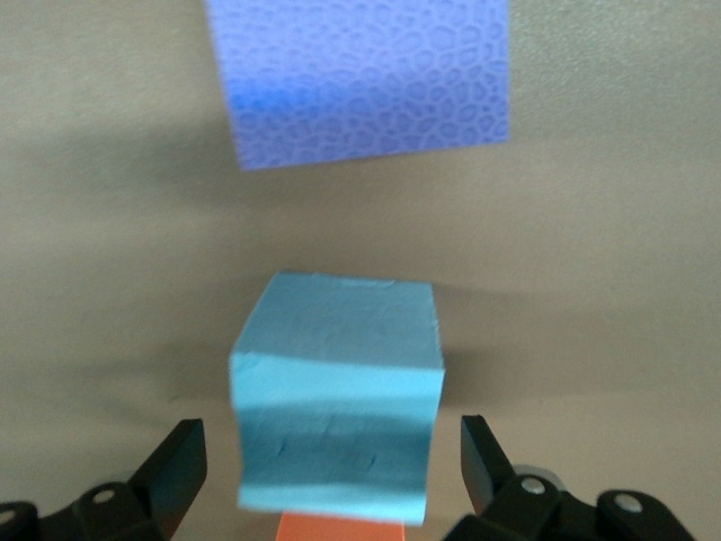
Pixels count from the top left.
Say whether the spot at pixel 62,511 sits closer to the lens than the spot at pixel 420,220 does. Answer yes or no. yes
